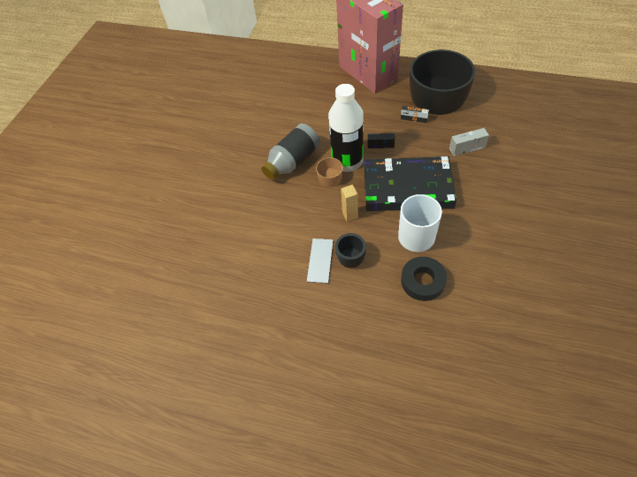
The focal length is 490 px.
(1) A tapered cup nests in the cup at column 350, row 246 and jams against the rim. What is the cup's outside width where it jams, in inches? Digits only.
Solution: 1.6
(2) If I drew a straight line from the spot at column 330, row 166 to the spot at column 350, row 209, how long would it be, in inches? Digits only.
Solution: 4.9
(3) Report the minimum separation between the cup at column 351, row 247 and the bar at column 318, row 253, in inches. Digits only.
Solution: 0.4
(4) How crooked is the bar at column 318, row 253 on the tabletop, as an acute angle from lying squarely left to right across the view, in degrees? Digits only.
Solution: 83
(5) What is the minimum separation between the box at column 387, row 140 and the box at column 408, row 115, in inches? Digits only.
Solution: 2.5
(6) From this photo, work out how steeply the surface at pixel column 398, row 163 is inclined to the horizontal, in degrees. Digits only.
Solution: 0
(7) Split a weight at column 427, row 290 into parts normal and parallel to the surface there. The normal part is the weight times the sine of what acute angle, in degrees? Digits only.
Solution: 89
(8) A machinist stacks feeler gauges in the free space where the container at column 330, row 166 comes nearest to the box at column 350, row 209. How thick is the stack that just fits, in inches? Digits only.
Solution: 2.3
